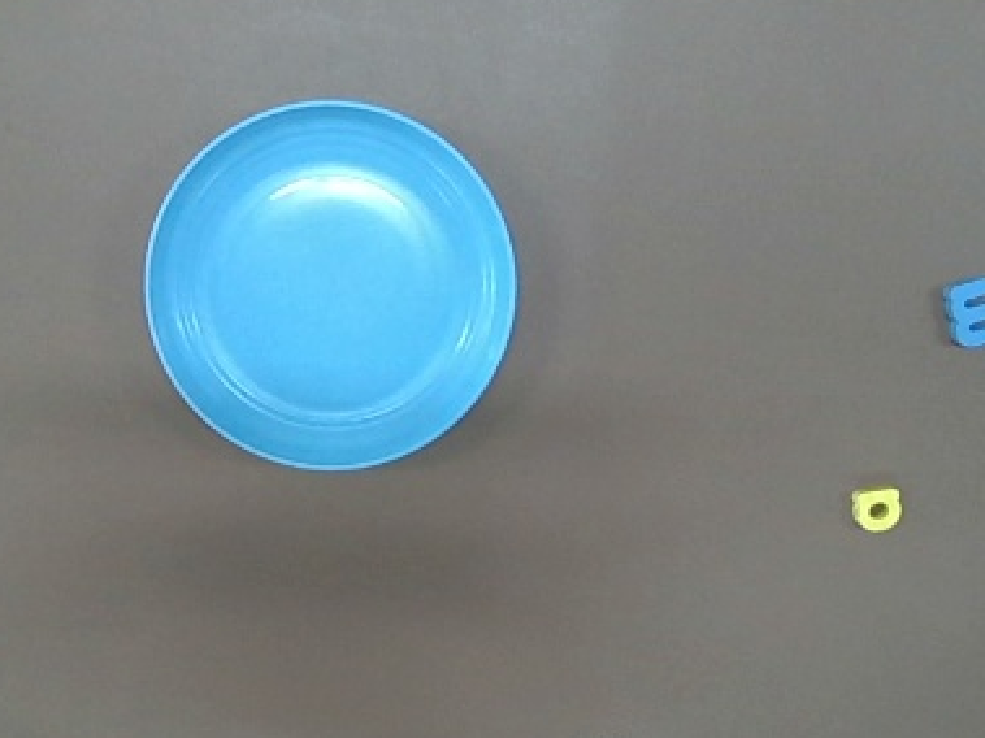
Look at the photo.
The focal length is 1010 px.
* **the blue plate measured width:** 19.5 centimeters.
